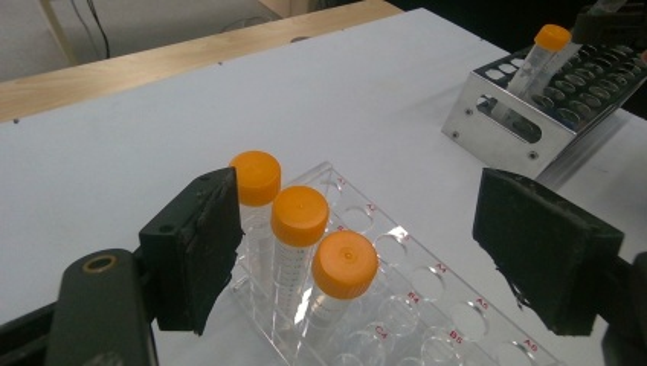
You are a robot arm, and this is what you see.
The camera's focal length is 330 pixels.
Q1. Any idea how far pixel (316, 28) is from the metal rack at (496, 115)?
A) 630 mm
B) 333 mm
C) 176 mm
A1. B)

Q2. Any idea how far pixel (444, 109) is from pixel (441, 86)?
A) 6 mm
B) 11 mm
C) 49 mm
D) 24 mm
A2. C)

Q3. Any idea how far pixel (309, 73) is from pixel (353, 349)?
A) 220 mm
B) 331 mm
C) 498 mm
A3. B)

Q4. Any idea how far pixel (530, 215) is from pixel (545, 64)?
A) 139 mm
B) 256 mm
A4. B)

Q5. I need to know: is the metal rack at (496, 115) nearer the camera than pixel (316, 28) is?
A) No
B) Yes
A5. B)

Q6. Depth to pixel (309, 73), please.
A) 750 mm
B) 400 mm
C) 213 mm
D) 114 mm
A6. B)

